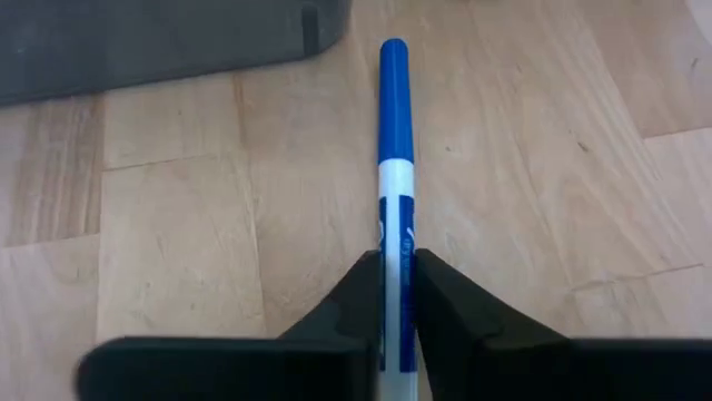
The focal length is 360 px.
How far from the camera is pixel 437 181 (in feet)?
0.278

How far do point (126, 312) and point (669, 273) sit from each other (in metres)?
0.122

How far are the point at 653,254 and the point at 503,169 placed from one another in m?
0.042

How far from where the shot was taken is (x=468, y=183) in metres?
0.086

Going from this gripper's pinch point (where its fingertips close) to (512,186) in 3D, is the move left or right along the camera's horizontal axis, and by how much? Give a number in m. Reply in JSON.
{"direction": "right", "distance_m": 0.027}

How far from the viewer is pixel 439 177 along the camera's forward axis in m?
0.085

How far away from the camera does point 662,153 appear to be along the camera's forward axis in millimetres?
94

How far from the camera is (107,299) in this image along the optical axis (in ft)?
0.231

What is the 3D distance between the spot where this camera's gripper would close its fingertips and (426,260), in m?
0.035

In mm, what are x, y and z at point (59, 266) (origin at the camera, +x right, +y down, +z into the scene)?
(-59, 13, 71)

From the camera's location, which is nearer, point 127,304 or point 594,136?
point 127,304

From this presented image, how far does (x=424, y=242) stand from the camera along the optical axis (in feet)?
0.269

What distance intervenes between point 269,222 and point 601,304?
3.08 inches

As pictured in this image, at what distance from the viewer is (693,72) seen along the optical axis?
102mm

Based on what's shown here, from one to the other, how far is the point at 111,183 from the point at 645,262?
0.124 m

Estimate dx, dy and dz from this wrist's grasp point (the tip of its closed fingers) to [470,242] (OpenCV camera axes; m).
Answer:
(0.015, -0.009, -0.027)

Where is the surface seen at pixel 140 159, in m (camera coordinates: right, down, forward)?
(-0.047, -0.009, 0.078)

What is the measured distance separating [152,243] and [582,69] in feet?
0.378

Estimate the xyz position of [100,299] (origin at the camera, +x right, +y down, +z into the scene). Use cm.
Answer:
(-5.1, 1.9, 7.0)

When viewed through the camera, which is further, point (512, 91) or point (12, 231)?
point (512, 91)

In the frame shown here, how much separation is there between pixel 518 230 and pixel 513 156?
0.018 m

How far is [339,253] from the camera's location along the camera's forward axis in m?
0.075

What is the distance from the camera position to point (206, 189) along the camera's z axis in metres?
0.078

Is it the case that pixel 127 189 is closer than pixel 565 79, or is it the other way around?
pixel 127 189
